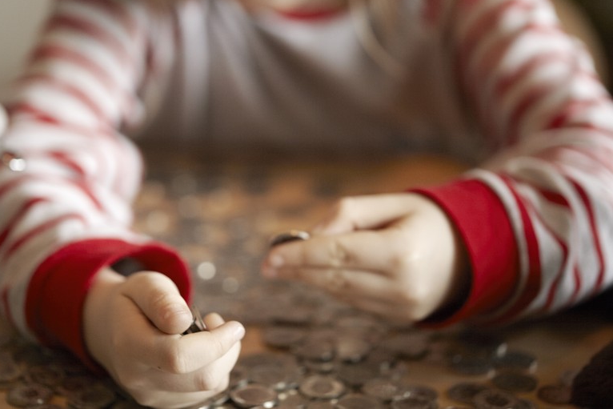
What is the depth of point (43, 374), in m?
0.935
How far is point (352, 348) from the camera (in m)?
0.964
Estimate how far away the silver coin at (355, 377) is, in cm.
94.1
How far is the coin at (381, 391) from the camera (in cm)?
92.4
